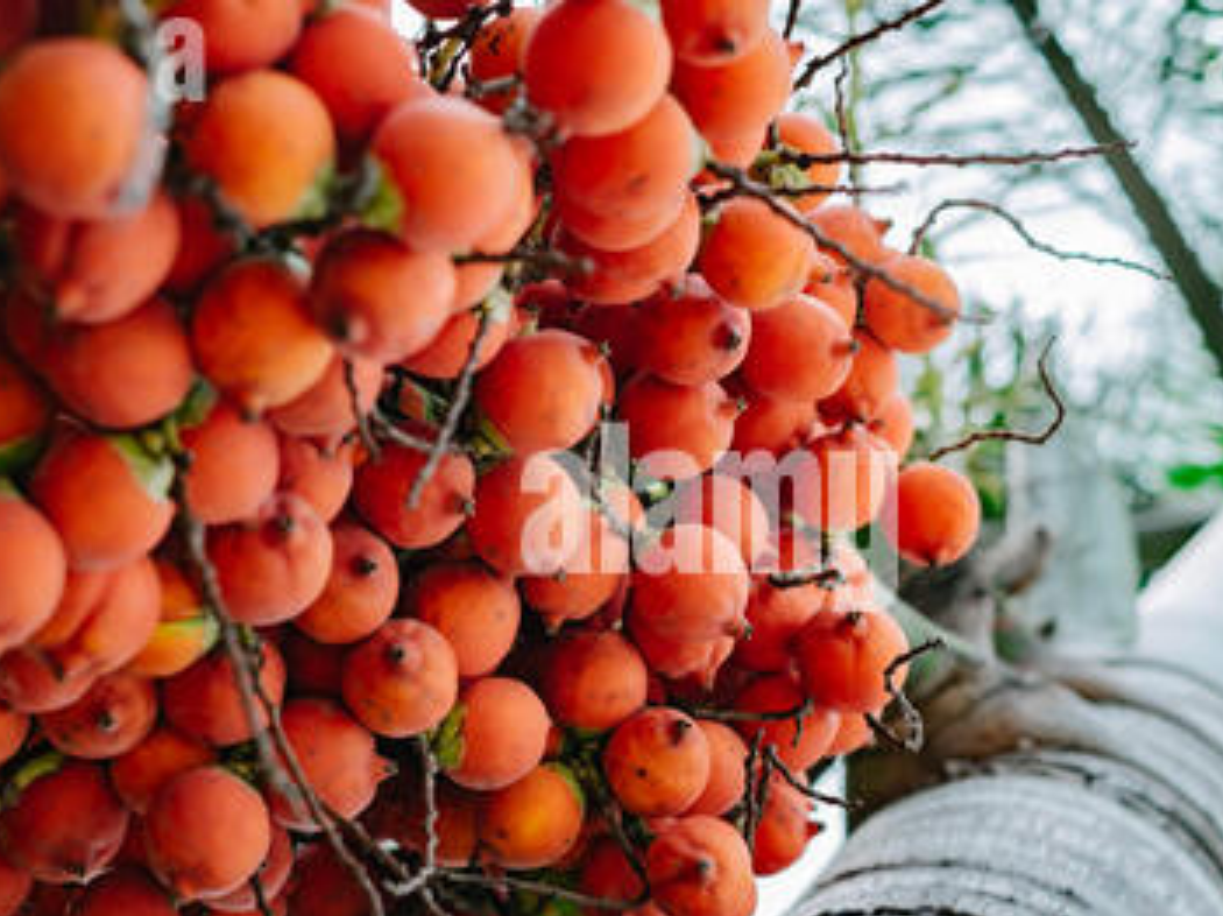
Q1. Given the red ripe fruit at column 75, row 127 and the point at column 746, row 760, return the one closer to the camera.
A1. red ripe fruit at column 75, row 127

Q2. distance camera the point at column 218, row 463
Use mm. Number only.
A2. 479

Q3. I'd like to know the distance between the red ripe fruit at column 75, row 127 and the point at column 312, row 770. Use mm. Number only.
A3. 161

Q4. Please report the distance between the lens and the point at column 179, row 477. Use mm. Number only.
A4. 470

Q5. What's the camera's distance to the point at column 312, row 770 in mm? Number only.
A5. 529

